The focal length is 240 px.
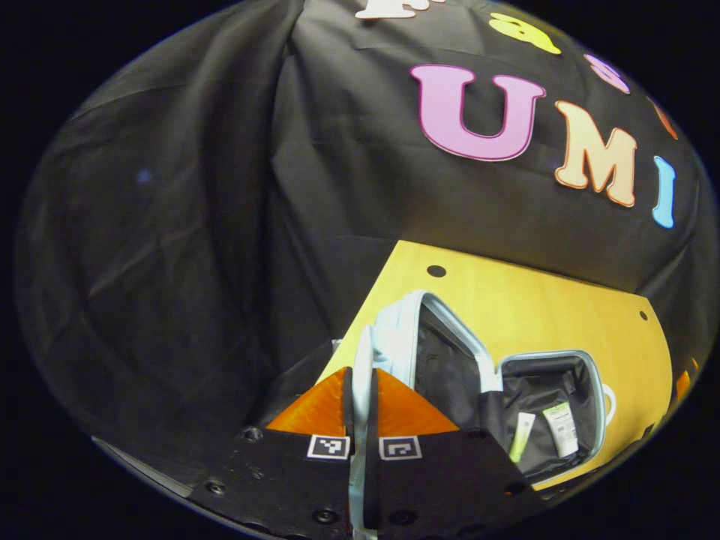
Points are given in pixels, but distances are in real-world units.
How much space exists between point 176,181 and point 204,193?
0.09 metres

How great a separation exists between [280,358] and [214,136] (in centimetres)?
90.3

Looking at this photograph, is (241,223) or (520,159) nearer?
(520,159)

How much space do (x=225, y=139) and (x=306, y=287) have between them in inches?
26.06

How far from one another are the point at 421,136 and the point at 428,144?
0.03 m

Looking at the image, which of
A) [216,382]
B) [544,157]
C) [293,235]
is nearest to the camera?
[544,157]

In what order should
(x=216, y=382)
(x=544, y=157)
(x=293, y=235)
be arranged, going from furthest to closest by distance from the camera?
(x=293, y=235) > (x=216, y=382) > (x=544, y=157)

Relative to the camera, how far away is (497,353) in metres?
0.43

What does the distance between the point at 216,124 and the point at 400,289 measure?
0.68 metres

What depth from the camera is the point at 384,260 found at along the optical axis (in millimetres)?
812

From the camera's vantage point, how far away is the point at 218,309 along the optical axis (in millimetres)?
562

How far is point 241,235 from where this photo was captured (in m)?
0.61

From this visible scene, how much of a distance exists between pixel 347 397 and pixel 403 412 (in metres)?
0.03

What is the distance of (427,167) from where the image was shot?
0.56 meters

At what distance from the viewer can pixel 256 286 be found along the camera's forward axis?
70.6 centimetres

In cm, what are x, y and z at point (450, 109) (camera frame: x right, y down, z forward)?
(21.6, -44.7, 42.8)

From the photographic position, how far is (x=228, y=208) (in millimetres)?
539

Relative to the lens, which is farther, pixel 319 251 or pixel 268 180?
pixel 319 251

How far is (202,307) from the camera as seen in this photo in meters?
0.51

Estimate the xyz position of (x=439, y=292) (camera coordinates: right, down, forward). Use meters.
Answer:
(0.211, 0.066, 0.612)

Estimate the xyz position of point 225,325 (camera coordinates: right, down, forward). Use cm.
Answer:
(-38.4, 17.8, 59.0)

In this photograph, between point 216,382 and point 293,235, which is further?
point 293,235

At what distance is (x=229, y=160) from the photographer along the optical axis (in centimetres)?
48.4
